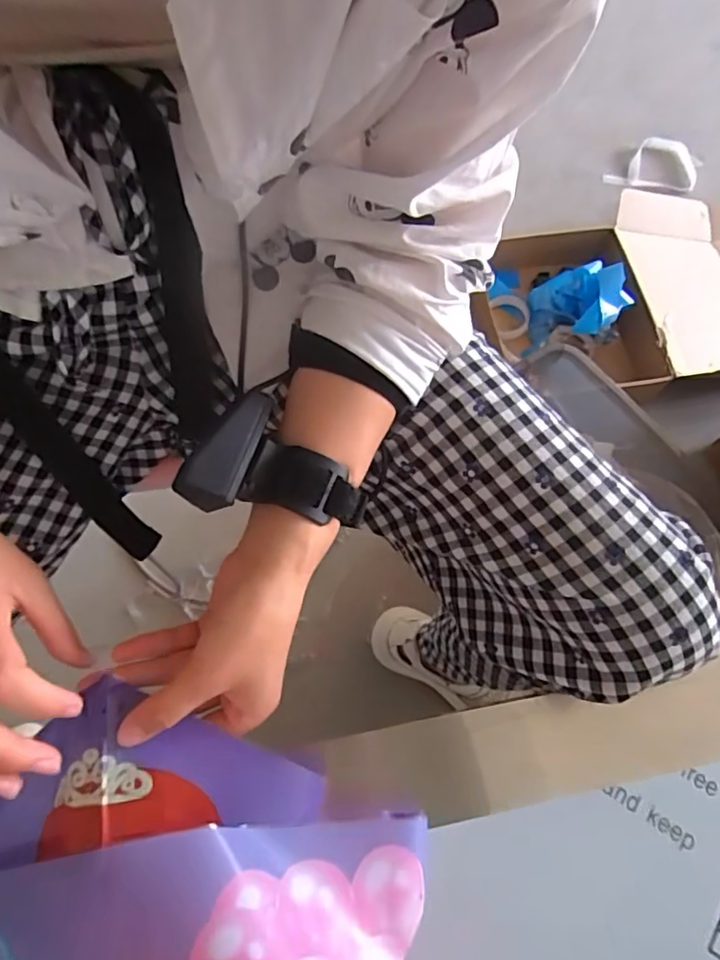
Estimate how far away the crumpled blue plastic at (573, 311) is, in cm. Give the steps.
Edges: (529, 320), (634, 297)
Physical size ≈ 18.8 cm
Apparent size = √((634 - 529)² + (320 - 297)²) = 107 px
Focal length ≈ 570 px
Distance = focal length × physical size / apparent size = 570 × 18.8 / 107 = 100.1 cm
